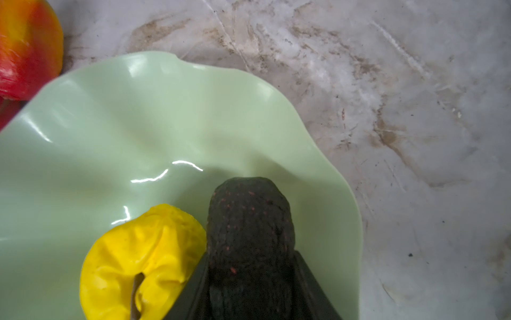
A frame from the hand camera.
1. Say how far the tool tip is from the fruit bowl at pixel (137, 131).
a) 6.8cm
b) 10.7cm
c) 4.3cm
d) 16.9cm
b) 10.7cm
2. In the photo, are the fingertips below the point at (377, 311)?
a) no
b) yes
a) no
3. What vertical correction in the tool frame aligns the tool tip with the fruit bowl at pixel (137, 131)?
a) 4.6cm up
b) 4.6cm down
a) 4.6cm up
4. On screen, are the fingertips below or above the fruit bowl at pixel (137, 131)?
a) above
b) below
b) below
